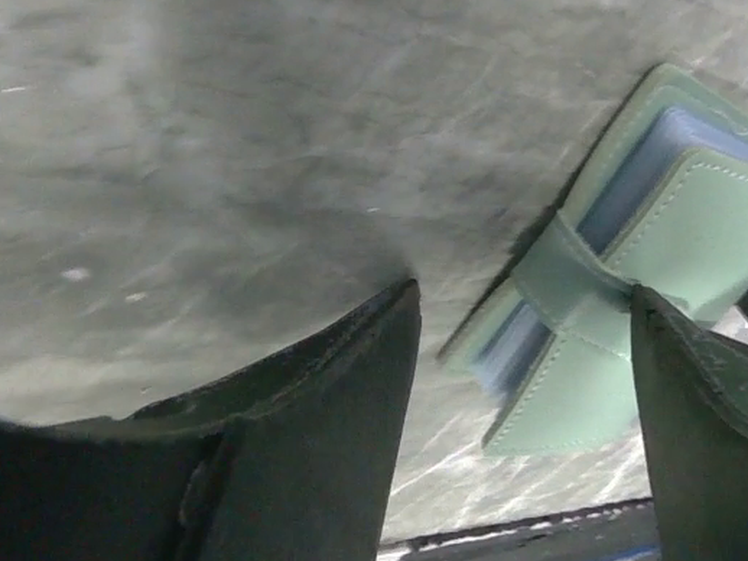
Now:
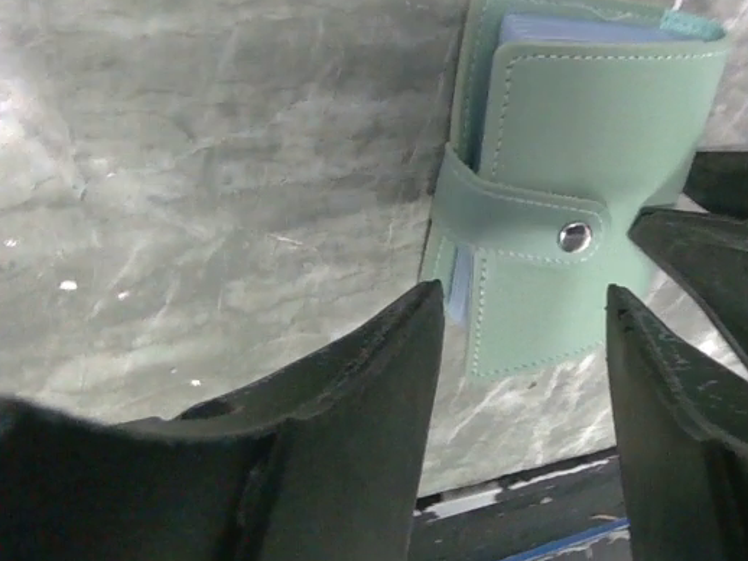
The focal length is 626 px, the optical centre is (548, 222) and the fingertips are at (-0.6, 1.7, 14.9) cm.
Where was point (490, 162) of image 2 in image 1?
[620, 251]
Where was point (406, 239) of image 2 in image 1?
[456, 293]
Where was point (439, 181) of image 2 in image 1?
[536, 247]
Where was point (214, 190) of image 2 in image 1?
[297, 202]
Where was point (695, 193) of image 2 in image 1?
[745, 303]
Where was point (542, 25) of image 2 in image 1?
[699, 126]
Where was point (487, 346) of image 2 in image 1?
[517, 423]
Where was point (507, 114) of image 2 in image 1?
[662, 212]
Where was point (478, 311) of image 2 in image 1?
[531, 389]
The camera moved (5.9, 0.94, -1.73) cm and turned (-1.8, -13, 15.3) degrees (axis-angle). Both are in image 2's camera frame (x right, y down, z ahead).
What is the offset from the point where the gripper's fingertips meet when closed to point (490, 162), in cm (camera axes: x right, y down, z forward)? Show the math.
Match in image 1: (620, 251)
Lens distortion: small
Without the rotation = (620, 251) rotated by (1.8, 13, -15.3) degrees = (771, 192)
Shift in x = 771 - 490 = 281 px
Pixels from centre = 771 - 548 = 223 px
Depth = (focal length · move right - pixels from centre · move ahead) / shift = (626 · 5.9 - 223 · (-1.73)) / 281 = (3693.4 - (-385.79)) / 281 = 4079.19 / 281 = 14.5 cm
Right of the camera = (x - centre x) · depth / focal length = (490 - 548) · 14.5 / 626 = -1.3 cm
Down from the camera = (y - centre y) · depth / focal length = (162 - 222) · 14.5 / 626 = -1.4 cm
From the fingertips = (right, down, depth) - fingertips = (-1.3, -1.4, 14.5) - (-0.6, 1.7, 14.9) = (-0.7, -3.1, -0.4) cm
Between the fingers? no
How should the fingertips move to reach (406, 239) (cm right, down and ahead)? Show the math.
Match in image 1: (456, 293)
Lens distortion: small
Without the rotation = (456, 293) rotated by (1.8, 13, -15.3) degrees = (616, 276)
Shift in x = 616 - 406 = 210 px
Pixels from centre = 616 - 548 = 68 px
Depth = (focal length · move right - pixels from centre · move ahead) / shift = (626 · 5.9 - 68 · (-1.73)) / 210 = (3693.4 - (-117.64)) / 210 = 3811.04 / 210 = 18.1 cm
Right of the camera = (x - centre x) · depth / focal length = (406 - 548) · 18.1 / 626 = -4.1 cm
Down from the camera = (y - centre y) · depth / focal length = (239 - 222) · 18.1 / 626 = 0.5 cm
From the fingertips = (right, down, depth) - fingertips = (-4.1, 0.5, 18.1) - (-0.6, 1.7, 14.9) = (-3.5, -1.2, 3.2) cm
Between the fingers? no
